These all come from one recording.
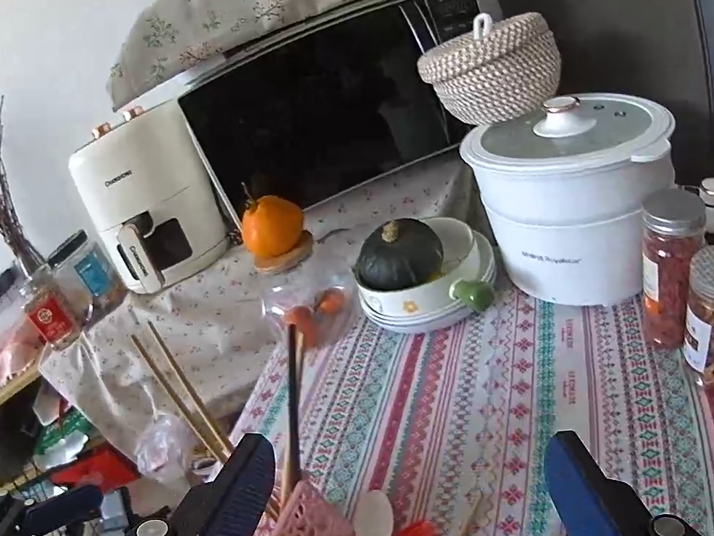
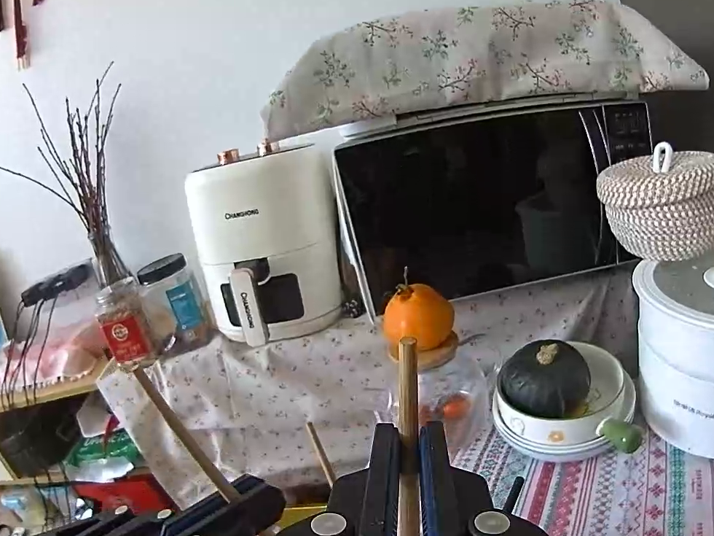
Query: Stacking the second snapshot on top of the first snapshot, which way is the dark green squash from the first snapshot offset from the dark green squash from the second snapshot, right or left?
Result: left
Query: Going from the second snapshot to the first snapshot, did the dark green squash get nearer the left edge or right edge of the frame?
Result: left edge
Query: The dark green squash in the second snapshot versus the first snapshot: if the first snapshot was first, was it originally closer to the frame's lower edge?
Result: no
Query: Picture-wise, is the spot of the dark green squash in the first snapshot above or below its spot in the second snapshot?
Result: above
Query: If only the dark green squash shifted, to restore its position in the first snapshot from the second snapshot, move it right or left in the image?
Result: left
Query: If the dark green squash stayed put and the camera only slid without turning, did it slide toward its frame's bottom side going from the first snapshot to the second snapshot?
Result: no
